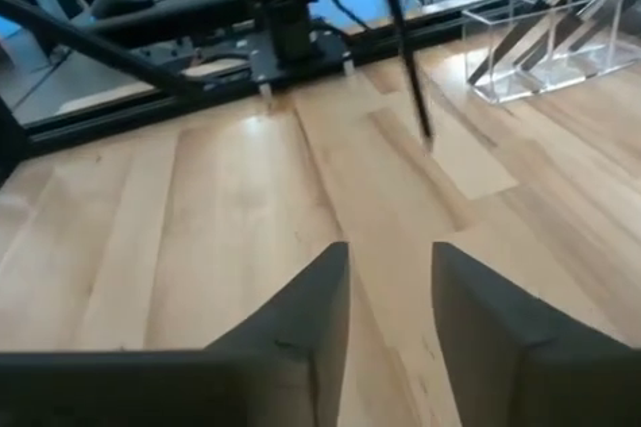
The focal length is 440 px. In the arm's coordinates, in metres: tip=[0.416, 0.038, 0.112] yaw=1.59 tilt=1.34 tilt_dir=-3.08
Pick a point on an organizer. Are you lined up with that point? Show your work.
Organizer: pixel (578, 60)
Where the gripper would land if lowered straight down: below the image
Gap right in the image ≈ 0.192 m
Gap up in the image ≈ 0.333 m
Image right, in the arm's axes = (cos(yaw), sin(yaw)) = (cos(1.59), sin(1.59)) = (-0.019, 1.000)
Image up, in the arm's axes = (-sin(yaw), cos(yaw)) = (-1.000, -0.019)
Move = gap right · image right + gap up · image up = 0.192 · (-0.019, 1.000) + 0.333 · (-1.000, -0.019) = (-0.337, 0.186) m
New position = tip + move = (0.416, 0.038) + (-0.337, 0.186) = (0.079, 0.224) m
Distance to move = √((-0.337)² + 0.186²) = 0.385 m
Lined up (within 0.02 m)? 0.385 ≥ 0.02, so no
